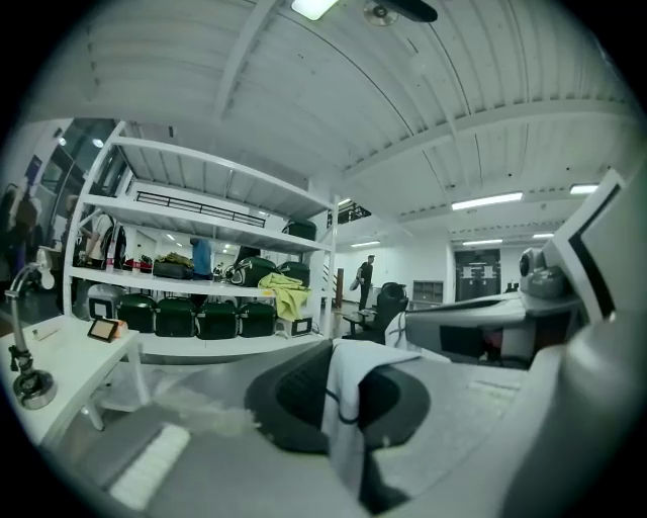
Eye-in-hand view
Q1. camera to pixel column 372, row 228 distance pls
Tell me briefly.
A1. About 4.64 meters.

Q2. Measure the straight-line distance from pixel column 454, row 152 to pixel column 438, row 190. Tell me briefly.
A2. About 0.95 meters apart.

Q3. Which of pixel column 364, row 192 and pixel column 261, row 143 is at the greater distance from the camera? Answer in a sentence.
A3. That would be pixel column 364, row 192.

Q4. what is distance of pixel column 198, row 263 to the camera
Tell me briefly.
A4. Roughly 1.96 meters from the viewpoint.

